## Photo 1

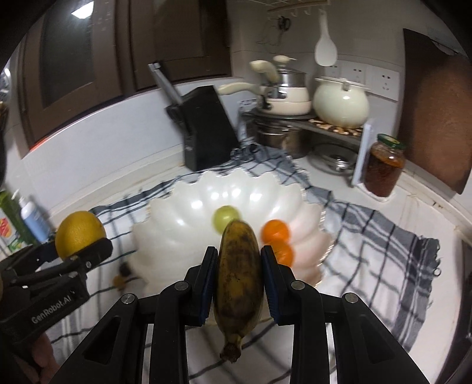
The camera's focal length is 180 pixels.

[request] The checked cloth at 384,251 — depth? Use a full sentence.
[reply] Measured from the camera, the checked cloth at 384,251 is 0.240 m away.
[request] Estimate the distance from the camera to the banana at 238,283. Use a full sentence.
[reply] Relative to the camera, the banana at 238,283 sits at a depth of 0.091 m.
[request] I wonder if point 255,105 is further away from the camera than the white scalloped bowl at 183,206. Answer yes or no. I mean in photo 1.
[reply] yes
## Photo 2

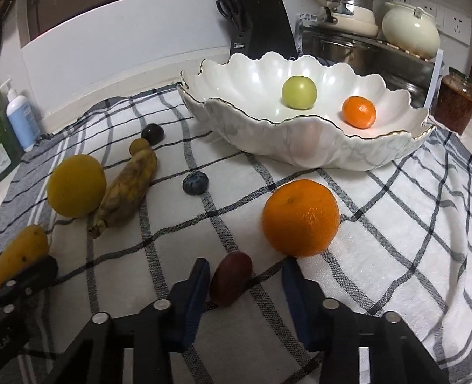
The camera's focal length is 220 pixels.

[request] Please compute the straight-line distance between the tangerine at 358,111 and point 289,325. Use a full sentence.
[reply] A string stretched from the tangerine at 358,111 to point 289,325 would measure 0.240 m.
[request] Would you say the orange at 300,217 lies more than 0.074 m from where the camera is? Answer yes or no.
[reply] yes
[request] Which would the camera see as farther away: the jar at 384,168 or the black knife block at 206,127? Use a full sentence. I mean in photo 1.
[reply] Given the jar at 384,168 and the black knife block at 206,127, the farther one from the lens is the black knife block.
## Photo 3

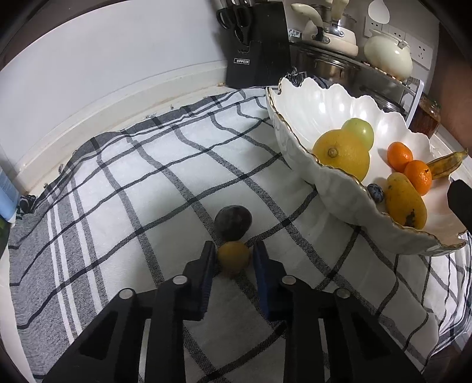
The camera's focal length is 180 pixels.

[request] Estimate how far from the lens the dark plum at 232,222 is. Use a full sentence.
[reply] The dark plum at 232,222 is at a depth of 0.122 m.
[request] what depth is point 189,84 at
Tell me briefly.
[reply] The range from the camera to point 189,84 is 0.326 m.
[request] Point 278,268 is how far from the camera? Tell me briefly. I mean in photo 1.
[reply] Along the camera's viewing axis, point 278,268 is 0.090 m out.
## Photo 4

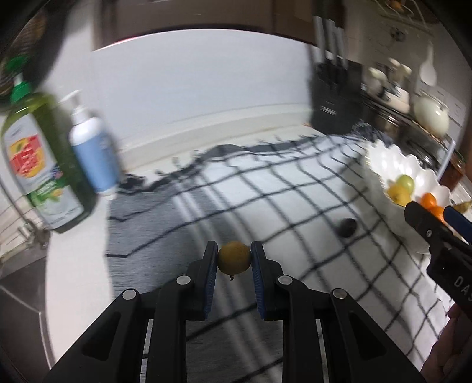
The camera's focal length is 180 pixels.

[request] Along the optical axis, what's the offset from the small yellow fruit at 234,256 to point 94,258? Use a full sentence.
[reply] Point 94,258 is more remote from the camera than the small yellow fruit at 234,256 by 0.075 m.
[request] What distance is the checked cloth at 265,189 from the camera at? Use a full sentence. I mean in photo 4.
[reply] The camera sees the checked cloth at 265,189 at a depth of 0.270 m.
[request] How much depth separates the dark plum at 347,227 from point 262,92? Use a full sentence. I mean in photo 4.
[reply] The offset in depth of point 262,92 relative to the dark plum at 347,227 is 0.174 m.
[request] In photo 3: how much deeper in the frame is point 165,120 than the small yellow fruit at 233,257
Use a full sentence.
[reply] The depth of point 165,120 exceeds that of the small yellow fruit at 233,257 by 0.141 m.
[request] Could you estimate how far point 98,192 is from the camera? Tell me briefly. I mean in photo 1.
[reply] Measured from the camera, point 98,192 is 0.413 m away.
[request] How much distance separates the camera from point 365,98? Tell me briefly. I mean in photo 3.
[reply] The depth of point 365,98 is 0.211 m.
